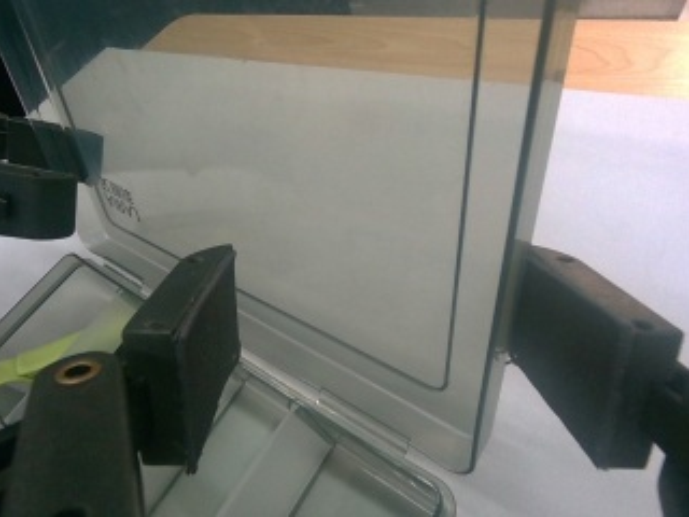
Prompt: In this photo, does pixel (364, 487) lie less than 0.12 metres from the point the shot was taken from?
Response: No

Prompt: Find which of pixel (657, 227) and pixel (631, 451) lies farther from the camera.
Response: pixel (657, 227)

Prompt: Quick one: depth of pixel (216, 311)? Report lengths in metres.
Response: 0.080

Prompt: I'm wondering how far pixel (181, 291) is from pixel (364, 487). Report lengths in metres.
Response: 0.116

